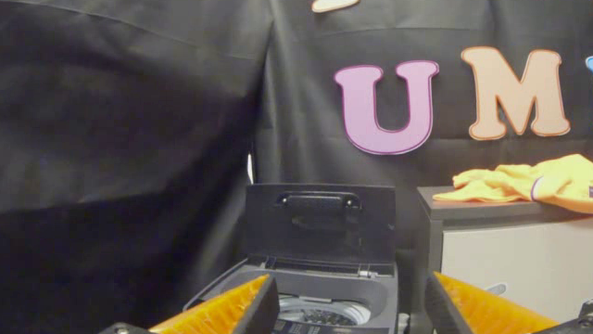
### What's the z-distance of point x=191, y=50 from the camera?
approx. 63.8 centimeters

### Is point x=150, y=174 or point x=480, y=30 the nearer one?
point x=150, y=174

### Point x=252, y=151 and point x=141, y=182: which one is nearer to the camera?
point x=141, y=182

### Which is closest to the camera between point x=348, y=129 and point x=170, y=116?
point x=170, y=116

